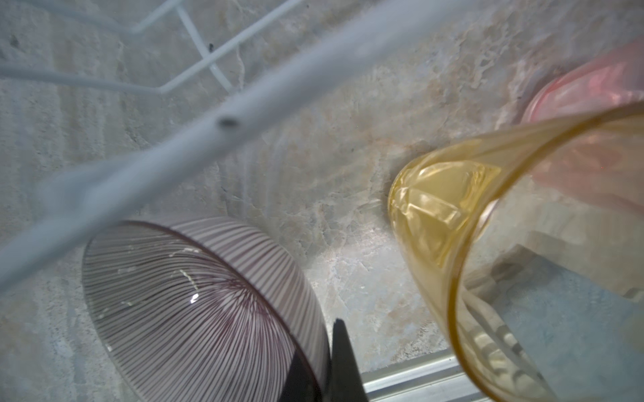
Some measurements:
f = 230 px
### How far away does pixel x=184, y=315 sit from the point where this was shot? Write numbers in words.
twelve centimetres

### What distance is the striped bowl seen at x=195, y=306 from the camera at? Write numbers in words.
thirteen centimetres

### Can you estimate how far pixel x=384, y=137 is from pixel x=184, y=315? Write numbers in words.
fifteen centimetres

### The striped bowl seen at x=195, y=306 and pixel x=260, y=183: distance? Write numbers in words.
eight centimetres

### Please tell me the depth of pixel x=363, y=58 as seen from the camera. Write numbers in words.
thirteen centimetres

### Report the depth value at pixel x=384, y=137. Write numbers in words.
fourteen centimetres

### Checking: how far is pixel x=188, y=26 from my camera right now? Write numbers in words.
twelve centimetres

